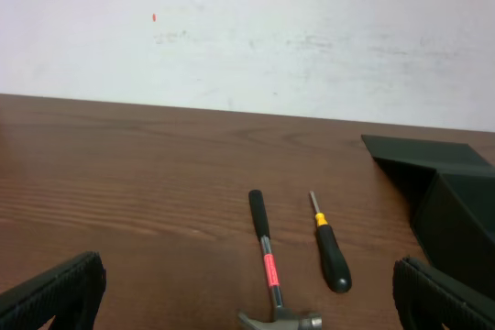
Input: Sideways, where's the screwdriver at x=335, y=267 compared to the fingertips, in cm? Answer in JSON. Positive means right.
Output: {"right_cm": 8.0}
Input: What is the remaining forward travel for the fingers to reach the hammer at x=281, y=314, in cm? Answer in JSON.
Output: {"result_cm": 9.2}
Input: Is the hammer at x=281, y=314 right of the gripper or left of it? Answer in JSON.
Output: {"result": "right"}
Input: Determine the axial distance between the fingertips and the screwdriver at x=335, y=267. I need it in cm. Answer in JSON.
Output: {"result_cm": 13.8}
